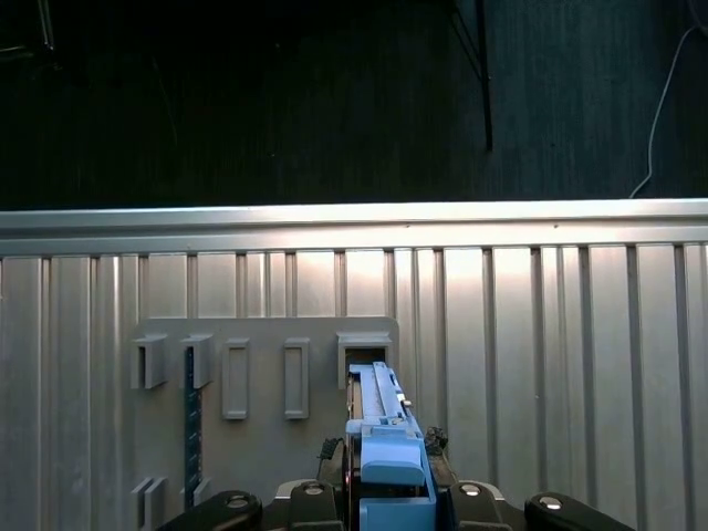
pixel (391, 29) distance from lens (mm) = 1156
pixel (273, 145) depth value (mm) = 1149
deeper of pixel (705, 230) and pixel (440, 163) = pixel (440, 163)
